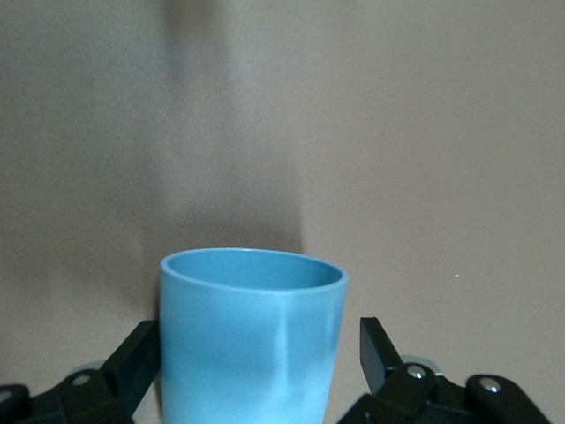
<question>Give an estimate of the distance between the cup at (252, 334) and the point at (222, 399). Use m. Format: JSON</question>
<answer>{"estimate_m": 0.028}</answer>
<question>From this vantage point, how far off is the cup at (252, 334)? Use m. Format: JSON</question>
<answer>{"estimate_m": 0.121}</answer>
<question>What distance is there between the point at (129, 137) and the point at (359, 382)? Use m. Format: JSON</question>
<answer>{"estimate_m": 0.196}</answer>
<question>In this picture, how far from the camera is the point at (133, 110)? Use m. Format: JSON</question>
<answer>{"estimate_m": 0.177}</answer>
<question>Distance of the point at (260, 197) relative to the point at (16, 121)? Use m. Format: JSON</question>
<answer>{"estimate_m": 0.124}</answer>
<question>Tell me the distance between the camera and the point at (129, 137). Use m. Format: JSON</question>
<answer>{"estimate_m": 0.176}</answer>
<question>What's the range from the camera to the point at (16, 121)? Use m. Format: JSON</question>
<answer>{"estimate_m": 0.160}</answer>
